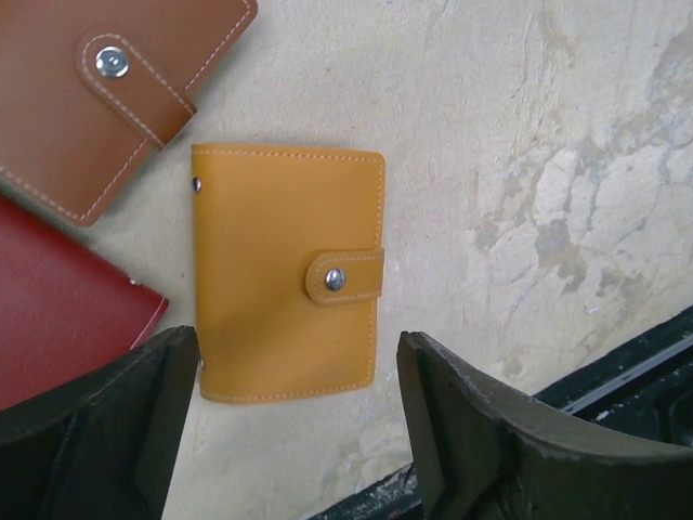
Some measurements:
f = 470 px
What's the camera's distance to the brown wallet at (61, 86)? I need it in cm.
14.7
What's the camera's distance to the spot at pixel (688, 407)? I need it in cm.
32.4
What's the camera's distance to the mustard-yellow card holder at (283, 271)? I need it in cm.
18.6
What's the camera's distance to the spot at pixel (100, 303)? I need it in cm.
16.6
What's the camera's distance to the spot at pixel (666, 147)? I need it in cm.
29.1
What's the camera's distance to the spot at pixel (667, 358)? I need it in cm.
32.5
